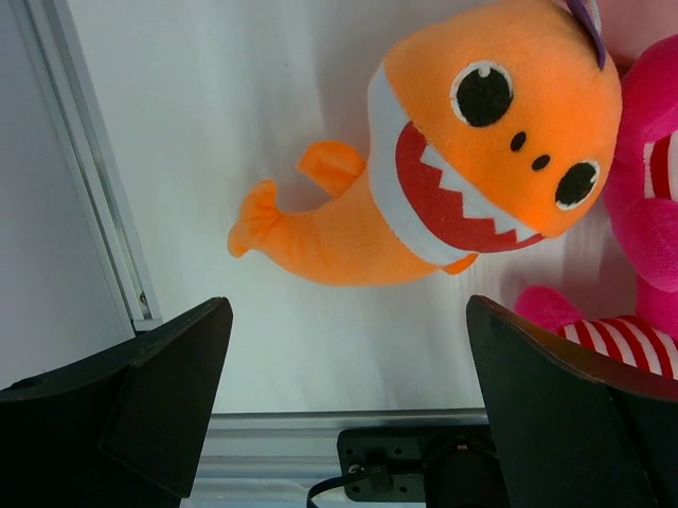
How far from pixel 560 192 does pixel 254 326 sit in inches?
9.21

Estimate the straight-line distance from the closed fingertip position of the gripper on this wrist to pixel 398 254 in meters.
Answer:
0.074

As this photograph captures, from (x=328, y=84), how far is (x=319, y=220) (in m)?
0.087

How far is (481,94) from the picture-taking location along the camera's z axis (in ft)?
0.518

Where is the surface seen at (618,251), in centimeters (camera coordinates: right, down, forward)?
(17.6, -0.2, 26.3)

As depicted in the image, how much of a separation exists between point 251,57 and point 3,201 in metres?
0.207

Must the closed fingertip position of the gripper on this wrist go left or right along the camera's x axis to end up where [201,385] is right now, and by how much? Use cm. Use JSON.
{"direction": "left", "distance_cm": 4.3}

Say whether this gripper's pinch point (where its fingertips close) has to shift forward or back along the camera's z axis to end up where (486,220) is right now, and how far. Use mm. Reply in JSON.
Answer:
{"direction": "forward", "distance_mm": 31}

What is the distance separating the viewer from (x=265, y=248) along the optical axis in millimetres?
255

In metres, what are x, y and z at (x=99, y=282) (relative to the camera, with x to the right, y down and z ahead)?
(-0.215, 0.024, 0.359)

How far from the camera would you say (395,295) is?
29.7 cm

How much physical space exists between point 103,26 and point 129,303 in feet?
0.695

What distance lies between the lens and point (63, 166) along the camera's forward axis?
0.328m

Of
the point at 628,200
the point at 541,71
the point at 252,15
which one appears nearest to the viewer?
the point at 541,71

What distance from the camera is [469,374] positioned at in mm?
310

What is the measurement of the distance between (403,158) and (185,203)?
17.8 centimetres

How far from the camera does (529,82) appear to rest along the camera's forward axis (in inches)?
6.07

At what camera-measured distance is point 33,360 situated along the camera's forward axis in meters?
0.308

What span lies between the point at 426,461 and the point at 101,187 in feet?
1.094

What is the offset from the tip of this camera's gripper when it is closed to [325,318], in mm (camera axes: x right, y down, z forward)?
(-15, 28, 161)

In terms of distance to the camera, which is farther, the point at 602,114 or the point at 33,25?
the point at 33,25

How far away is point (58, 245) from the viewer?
12.99 inches

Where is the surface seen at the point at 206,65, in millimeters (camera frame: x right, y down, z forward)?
(-88, -121, 261)

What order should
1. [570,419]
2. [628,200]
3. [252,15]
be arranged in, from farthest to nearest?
[252,15] > [628,200] > [570,419]

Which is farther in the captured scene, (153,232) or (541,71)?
(153,232)

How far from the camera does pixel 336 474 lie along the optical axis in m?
0.357
